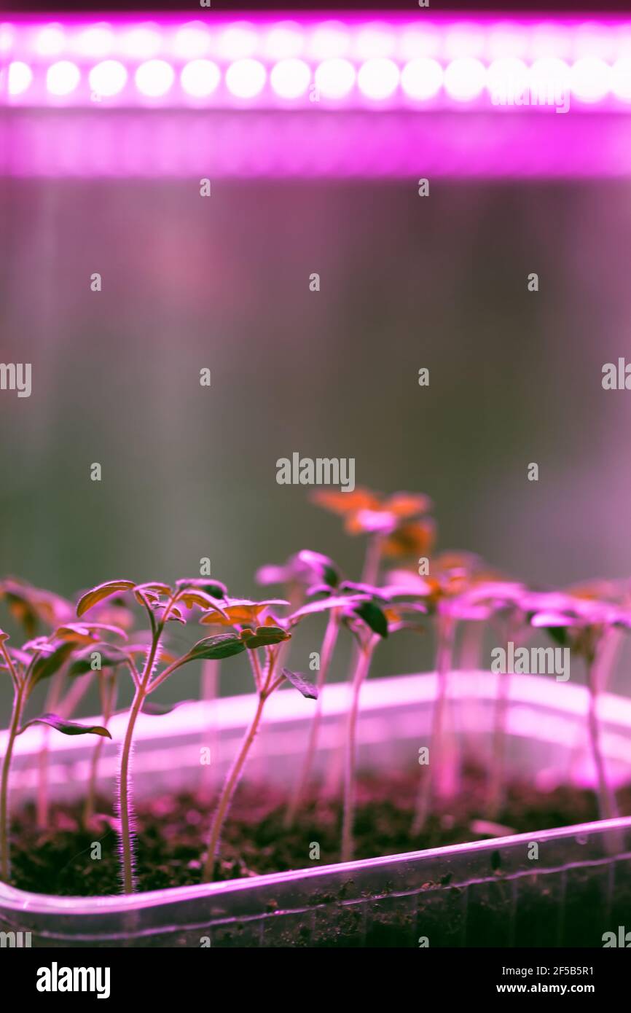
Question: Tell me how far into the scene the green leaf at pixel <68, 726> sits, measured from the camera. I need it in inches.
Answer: 9.9

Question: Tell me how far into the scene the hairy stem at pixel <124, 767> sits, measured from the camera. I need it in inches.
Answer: 10.4

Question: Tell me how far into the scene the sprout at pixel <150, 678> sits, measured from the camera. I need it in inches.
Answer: 10.4

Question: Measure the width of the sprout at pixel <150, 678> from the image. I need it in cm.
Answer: 3.9

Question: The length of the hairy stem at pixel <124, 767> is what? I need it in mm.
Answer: 66

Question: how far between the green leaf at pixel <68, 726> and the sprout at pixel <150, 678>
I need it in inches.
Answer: 0.9

